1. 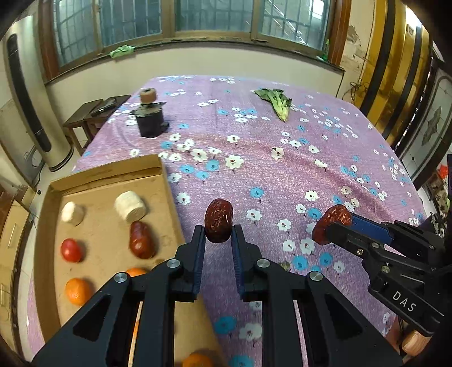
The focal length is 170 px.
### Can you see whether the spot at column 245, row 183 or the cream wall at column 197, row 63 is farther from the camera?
the cream wall at column 197, row 63

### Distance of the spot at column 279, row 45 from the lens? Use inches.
36.6 inches

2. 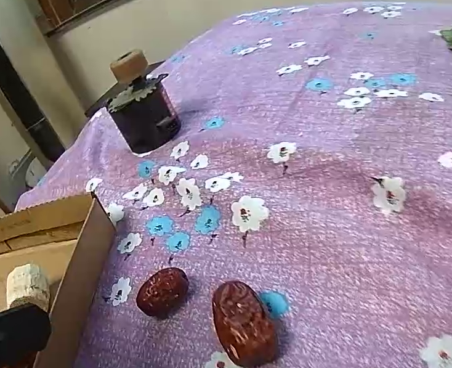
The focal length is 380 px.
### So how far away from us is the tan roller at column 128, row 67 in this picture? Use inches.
13.1 inches

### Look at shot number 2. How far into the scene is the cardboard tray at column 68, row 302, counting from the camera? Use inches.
8.2 inches

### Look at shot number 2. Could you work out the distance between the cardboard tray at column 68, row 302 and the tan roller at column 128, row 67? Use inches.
8.5 inches

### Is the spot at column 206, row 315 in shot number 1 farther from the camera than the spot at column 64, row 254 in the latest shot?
no

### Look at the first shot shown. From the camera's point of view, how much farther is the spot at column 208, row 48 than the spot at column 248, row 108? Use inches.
20.3 inches

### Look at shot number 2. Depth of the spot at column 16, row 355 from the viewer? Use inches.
4.4 inches

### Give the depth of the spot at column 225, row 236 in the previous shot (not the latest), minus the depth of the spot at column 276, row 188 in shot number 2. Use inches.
-5.0 inches

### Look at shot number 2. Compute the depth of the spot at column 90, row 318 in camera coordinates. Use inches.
8.8 inches

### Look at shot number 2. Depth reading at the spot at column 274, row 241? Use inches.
8.2 inches

